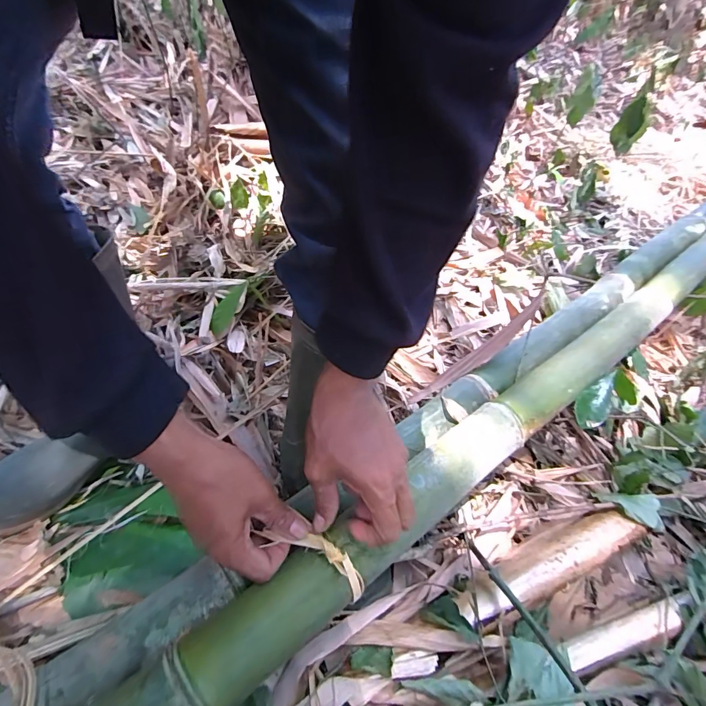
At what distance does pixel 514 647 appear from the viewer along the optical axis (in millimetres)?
373

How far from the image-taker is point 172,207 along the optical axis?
774 mm

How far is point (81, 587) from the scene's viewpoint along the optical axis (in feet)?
1.297

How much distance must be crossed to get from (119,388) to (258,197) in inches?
26.76

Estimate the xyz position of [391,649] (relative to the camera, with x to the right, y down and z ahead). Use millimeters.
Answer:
(36, 276, 382)

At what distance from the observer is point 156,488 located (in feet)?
1.568

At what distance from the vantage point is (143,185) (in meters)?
0.817

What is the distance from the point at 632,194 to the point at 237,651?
1.732 meters

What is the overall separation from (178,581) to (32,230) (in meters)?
0.292

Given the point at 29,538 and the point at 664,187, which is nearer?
the point at 29,538

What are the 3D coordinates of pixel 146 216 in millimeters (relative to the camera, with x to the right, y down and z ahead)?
(-395, -262, 761)

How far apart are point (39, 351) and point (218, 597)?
250mm

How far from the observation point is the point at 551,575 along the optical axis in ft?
1.400

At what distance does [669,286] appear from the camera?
2.258 feet

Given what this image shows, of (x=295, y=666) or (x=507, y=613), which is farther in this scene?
(x=507, y=613)

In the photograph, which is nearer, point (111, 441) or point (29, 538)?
point (111, 441)

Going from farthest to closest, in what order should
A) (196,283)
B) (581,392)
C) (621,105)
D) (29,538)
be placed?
(621,105) → (196,283) → (581,392) → (29,538)

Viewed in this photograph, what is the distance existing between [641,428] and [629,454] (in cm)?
11.5

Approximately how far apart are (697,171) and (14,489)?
83.31 inches

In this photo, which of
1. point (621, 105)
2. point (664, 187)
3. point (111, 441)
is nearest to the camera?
point (111, 441)

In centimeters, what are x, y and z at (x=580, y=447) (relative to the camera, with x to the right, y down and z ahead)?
(35.7, 14.7, 63.2)

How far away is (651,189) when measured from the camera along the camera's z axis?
1.451 meters

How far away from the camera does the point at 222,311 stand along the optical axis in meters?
0.673
